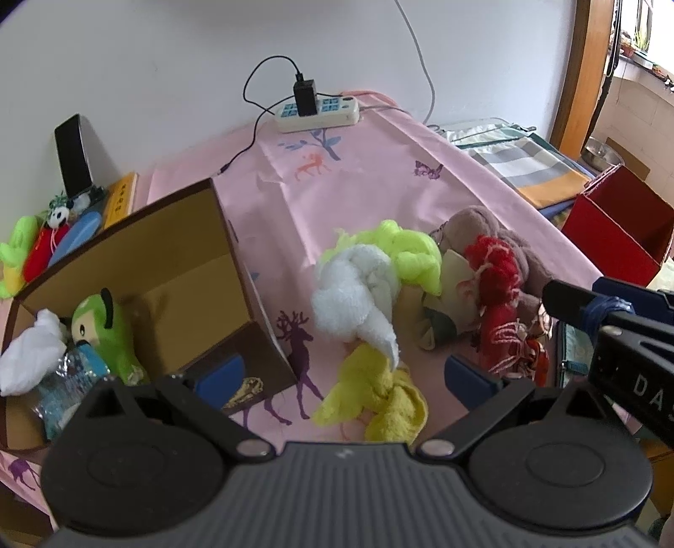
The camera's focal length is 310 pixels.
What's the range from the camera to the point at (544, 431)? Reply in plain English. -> The camera is separated from the point at (544, 431) by 0.058 m.
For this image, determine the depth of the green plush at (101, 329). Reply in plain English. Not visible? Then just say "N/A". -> From the viewpoint of this photo, the green plush at (101, 329) is 0.235 m away.
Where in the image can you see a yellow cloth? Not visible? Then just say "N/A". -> (375, 396)
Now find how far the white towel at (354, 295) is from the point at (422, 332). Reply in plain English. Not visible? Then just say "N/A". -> The direct distance between the point at (422, 332) and the white towel at (354, 295) works out to 0.078 m.
